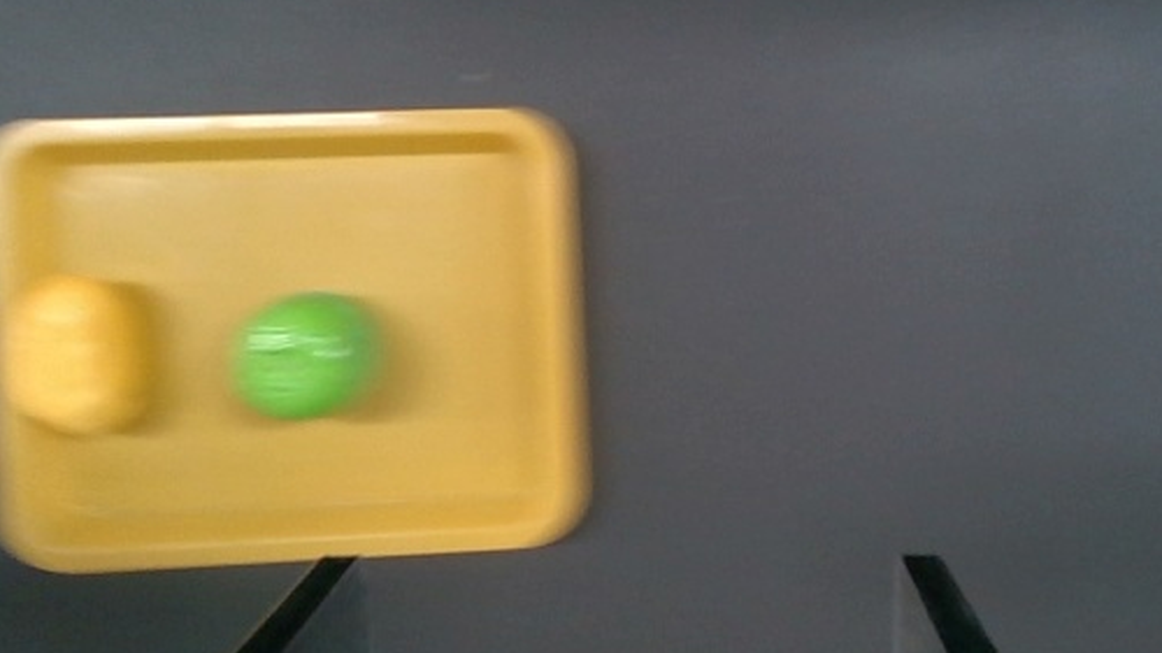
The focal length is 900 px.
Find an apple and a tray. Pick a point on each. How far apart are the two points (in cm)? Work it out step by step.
Apple: pixel (310, 356), depth ≈ 51.1 cm
Tray: pixel (482, 245), depth ≈ 55.9 cm
Offset across the image ≈ 10.9 cm
Depth offset = 55.9 - 51.1 = 4.8 cm
Total distance = √(offset across the image² + depth offset²) = √(10.9² + 4.8²) = 11.9 cm
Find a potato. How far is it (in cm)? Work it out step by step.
Location: (80, 354)
Edges: (66, 432), (87, 278)
Apparent size = √((87 - 66)² + (432 - 278)²) = 155 px
Physical size ≈ 8.9 cm
Depth = focal length × physical size / apparent size = 900 × 8.9 / 155 = 51.7 cm
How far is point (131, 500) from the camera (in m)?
0.55
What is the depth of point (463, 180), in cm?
55.6
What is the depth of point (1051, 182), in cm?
58.8
